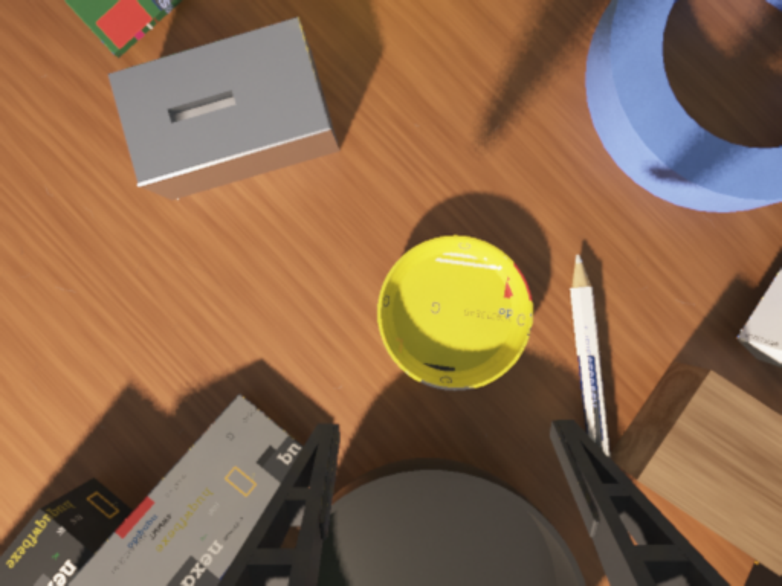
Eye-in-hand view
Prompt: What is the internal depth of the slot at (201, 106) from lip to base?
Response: about 0.5 cm

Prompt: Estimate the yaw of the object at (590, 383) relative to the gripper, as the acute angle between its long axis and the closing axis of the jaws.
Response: about 85 deg

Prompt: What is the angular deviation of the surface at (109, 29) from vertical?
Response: about 81 deg

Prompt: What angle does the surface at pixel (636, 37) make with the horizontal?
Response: about 0 deg

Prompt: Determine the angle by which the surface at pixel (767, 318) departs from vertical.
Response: about 28 deg

